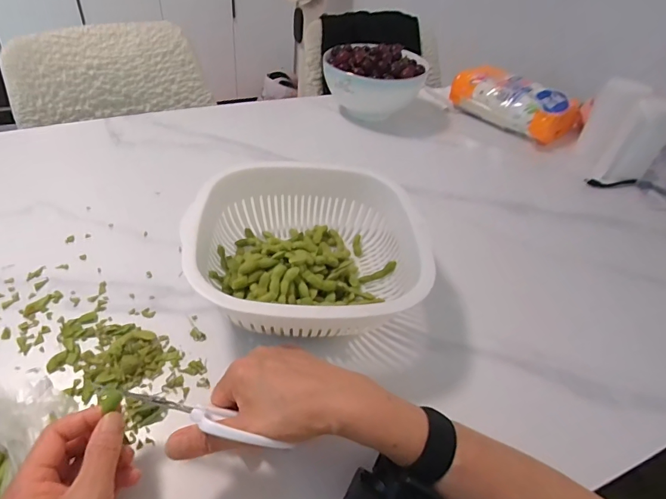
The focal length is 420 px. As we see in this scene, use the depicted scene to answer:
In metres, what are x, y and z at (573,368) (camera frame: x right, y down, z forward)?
(0.254, 0.126, 0.460)

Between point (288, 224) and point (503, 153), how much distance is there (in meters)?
0.525

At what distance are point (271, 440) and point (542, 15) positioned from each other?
114.6 centimetres

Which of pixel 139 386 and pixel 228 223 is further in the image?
pixel 228 223

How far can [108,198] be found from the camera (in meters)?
0.569

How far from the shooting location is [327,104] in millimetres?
865

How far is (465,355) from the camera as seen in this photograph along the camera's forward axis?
0.446 m

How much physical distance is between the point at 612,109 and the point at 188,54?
0.853m

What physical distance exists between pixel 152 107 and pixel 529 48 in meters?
0.936

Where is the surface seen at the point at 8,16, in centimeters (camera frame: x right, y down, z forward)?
(-128.6, -92.3, 157.3)

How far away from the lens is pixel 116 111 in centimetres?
86.2

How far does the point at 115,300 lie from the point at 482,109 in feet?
2.553

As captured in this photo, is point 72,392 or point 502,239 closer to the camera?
point 72,392

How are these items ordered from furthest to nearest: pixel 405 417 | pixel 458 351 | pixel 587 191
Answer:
pixel 587 191
pixel 458 351
pixel 405 417

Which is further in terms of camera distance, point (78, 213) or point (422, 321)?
point (78, 213)

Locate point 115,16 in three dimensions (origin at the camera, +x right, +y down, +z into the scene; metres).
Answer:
(-0.949, -1.014, 1.762)

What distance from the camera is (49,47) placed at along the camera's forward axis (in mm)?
768

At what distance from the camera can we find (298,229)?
21.86 inches

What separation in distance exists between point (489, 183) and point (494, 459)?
2.124 ft

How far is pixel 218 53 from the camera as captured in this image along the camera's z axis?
81.15 inches

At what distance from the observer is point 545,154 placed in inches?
32.69

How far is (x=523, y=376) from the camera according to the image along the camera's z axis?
17.19 inches

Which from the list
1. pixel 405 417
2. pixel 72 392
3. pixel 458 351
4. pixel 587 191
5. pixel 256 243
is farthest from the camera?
pixel 587 191
